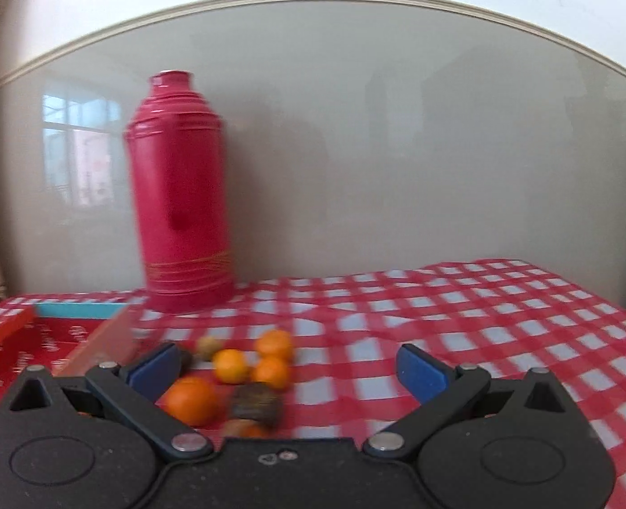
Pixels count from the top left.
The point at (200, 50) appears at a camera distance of 20.1 inches.
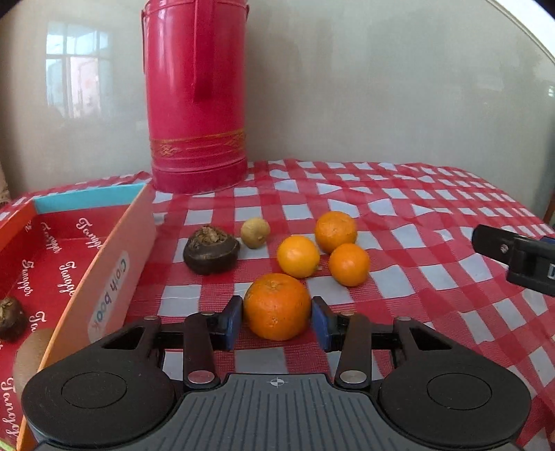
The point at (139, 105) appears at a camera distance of 14.9 inches.
